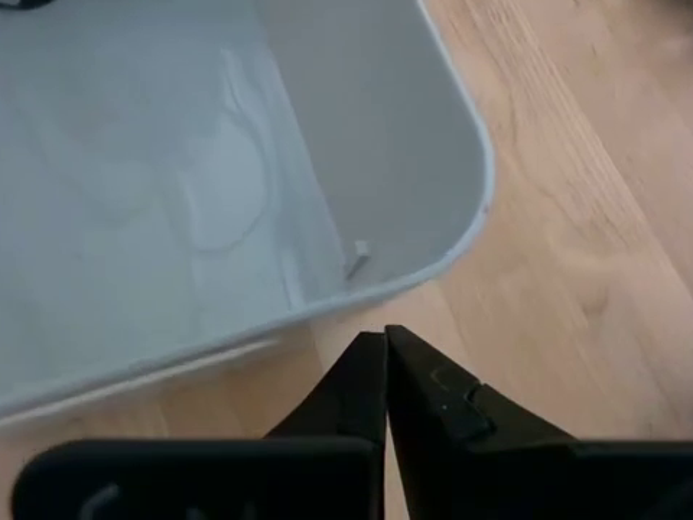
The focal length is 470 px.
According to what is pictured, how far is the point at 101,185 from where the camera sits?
0.148 metres

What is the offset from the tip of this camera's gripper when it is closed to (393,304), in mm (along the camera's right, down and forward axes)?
(7, -5, 46)

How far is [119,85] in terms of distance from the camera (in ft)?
0.530

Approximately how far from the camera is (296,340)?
141 mm

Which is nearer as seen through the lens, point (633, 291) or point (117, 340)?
point (117, 340)

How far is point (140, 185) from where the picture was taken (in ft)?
0.495

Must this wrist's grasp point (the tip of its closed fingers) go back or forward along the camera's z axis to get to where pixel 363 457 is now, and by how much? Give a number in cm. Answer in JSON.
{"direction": "back", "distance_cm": 7.5}

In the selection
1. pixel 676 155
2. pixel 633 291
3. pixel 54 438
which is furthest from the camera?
pixel 676 155

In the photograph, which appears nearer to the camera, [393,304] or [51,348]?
[51,348]

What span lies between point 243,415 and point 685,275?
0.173m

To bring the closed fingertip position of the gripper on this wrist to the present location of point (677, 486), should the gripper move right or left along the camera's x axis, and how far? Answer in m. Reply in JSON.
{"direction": "right", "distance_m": 0.016}

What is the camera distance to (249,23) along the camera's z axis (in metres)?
0.181

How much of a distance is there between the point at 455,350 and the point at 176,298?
0.295 feet

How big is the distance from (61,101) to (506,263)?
16.4 cm

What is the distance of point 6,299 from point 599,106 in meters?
0.235

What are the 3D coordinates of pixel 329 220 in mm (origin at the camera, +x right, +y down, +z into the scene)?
(-6, -13, 159)

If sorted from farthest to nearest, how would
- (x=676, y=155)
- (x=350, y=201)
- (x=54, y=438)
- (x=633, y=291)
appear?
(x=676, y=155) > (x=633, y=291) > (x=350, y=201) > (x=54, y=438)

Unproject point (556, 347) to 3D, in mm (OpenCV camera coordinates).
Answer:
(72, 30, 162)

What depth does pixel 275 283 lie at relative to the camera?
14.7 centimetres

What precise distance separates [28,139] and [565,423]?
0.198 meters

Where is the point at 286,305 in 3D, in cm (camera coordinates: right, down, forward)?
(-1.9, 1.4, 14.6)

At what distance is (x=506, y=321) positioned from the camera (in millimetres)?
162

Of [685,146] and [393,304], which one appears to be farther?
[685,146]

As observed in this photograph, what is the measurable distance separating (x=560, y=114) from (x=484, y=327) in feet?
0.340

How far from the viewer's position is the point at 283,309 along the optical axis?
0.475 feet

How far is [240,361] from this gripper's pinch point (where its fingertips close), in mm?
48

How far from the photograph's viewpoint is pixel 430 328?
0.155 m
